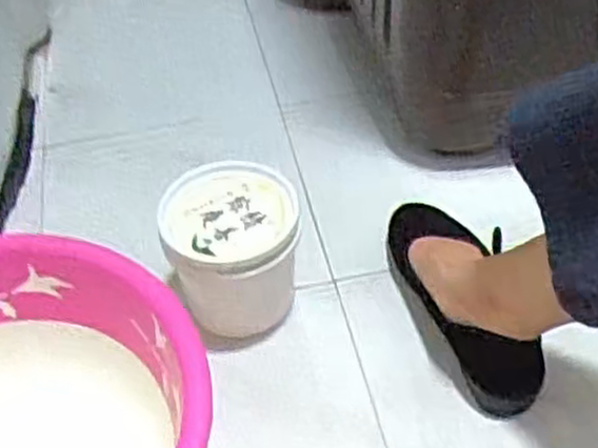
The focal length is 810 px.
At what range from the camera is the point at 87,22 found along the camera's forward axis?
4.008 feet

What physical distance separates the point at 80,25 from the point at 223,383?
71.2 cm

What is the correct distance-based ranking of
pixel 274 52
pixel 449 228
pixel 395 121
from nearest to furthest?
pixel 449 228
pixel 395 121
pixel 274 52

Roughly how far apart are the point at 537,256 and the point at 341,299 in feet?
0.789

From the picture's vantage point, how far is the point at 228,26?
1227 millimetres

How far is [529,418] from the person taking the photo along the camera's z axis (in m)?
0.716

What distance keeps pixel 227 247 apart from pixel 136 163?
0.350 m

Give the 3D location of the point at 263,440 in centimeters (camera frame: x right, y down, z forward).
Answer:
(-3.1, 18.8, 70.4)

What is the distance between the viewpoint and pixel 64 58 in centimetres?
113.2

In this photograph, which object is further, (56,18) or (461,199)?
(56,18)

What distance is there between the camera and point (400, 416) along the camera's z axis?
0.743 m

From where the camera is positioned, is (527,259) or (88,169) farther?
(88,169)

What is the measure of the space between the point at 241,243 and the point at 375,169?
280 millimetres

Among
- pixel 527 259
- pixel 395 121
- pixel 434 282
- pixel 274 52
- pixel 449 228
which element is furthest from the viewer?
pixel 274 52

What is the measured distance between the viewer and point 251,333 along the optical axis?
78.0 centimetres

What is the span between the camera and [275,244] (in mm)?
704

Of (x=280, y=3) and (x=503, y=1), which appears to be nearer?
(x=503, y=1)

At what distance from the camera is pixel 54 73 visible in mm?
1089

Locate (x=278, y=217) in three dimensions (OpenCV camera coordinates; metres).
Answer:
(-0.019, -0.006, 0.732)

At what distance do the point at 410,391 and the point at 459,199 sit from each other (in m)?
0.244

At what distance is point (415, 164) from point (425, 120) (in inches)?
2.07

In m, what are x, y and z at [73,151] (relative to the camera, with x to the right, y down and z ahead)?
(-0.275, -0.088, 0.984)

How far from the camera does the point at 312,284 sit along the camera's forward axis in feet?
2.705
